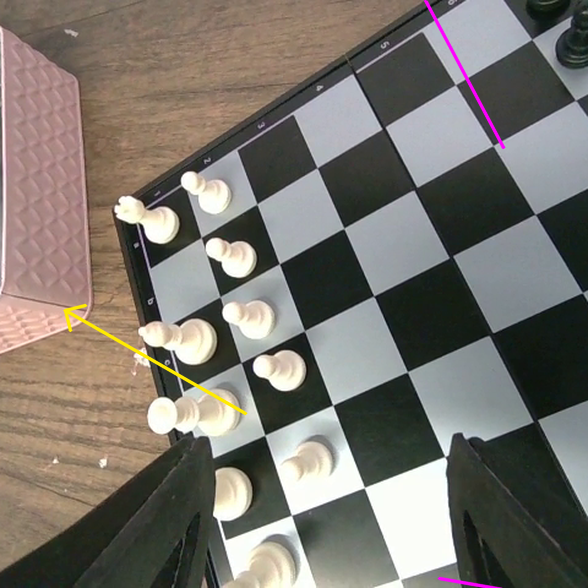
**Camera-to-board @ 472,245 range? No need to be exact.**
17 cm

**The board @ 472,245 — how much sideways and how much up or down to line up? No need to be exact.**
5 cm right, 1 cm up

